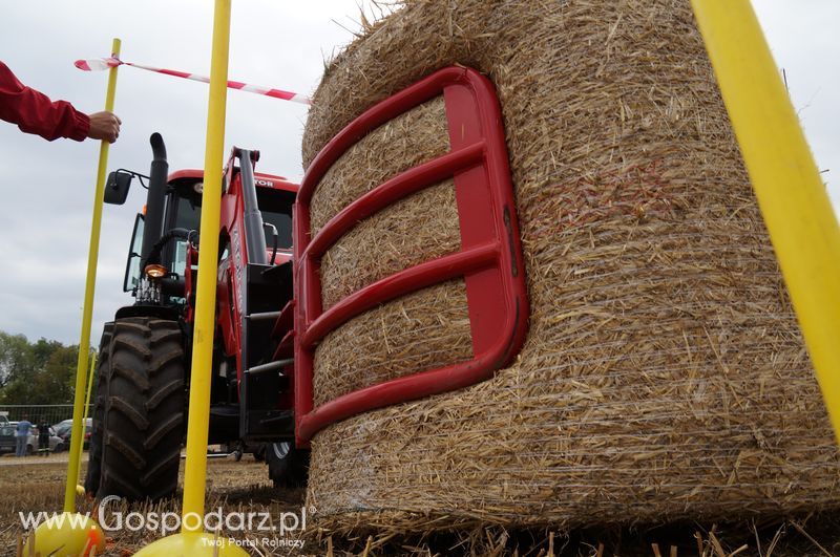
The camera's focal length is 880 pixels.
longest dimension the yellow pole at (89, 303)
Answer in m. It comes to about 1.48 m.
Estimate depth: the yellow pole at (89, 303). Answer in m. Approximately 2.82 m.
